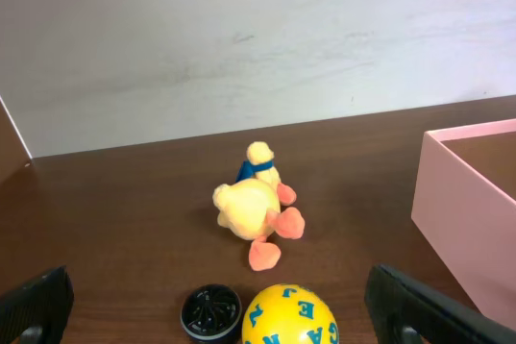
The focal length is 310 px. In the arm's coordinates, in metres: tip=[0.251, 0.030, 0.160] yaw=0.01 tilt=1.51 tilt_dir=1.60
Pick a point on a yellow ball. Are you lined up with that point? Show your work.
Yellow ball: at (289, 318)
Going straight down, the gripper lands: below the picture
Offset right in the picture ≈ 0.026 m
Offset up in the picture ≈ 0.067 m
Picture right, in the arm's axes = (cos(yaw), sin(yaw)) = (cos(0.01), sin(0.01)) = (1.000, 0.010)
Picture up, in the arm's axes = (-sin(yaw), cos(yaw)) = (-0.010, 1.000)
Move = offset right · picture right + offset up · picture up = 0.026 · (1.000, 0.010) + 0.067 · (-0.010, 1.000) = (0.025, 0.067) m
Target = tip + move = (0.251, 0.030) + (0.025, 0.067) = (0.276, 0.097) m
Distance to move = √(0.025² + 0.067²) = 0.072 m
Lined up (within 0.02 m)? 0.072 ≥ 0.02, so no
